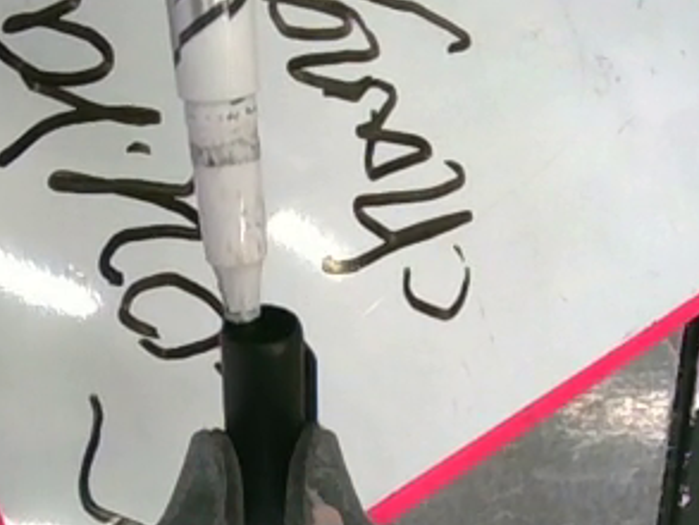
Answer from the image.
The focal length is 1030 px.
I need the depth offset of the spot at [378, 17] relative to the spot at [187, 82], please. Use m.
about 0.170 meters
Would the spot at [91, 478] be farther from the viewpoint than the spot at [537, 15]? True or false?
false
what depth is the spot at [10, 351] at
Use m.
about 0.218 meters
From the camera's point of view, is the spot at [220, 120] more than 0.067 meters away? True or false?
true
From this vantage point, how far off is the spot at [585, 72]? Use m.
about 0.330 meters
What distance separates the spot at [91, 478] from the spot at [537, 15]? Use m.
about 0.195 meters
